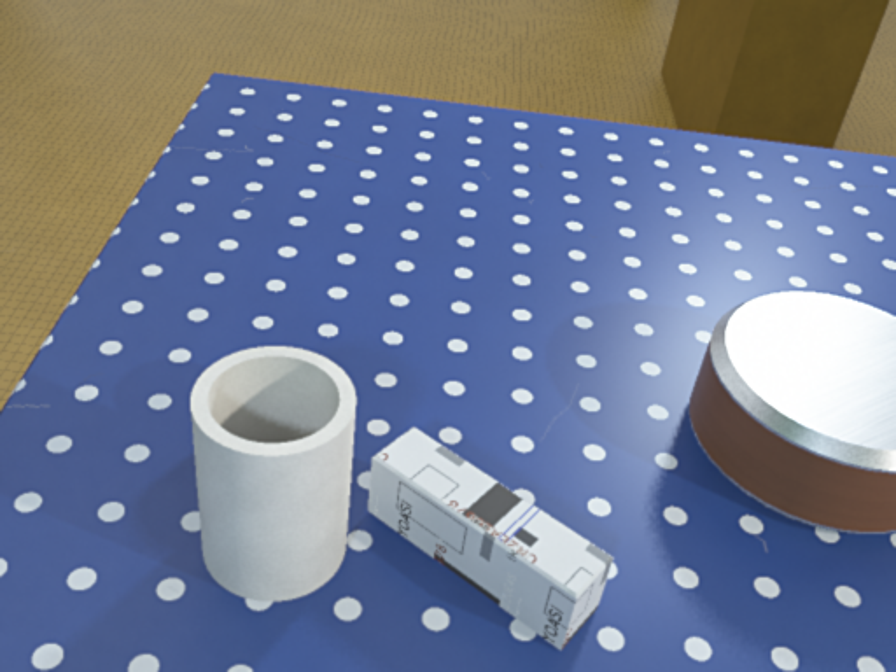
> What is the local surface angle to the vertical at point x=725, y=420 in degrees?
0°.
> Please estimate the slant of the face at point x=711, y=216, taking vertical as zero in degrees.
90°.
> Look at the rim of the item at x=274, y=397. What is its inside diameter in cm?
3.2 cm.
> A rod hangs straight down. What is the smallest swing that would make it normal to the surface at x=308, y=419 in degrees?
90°.
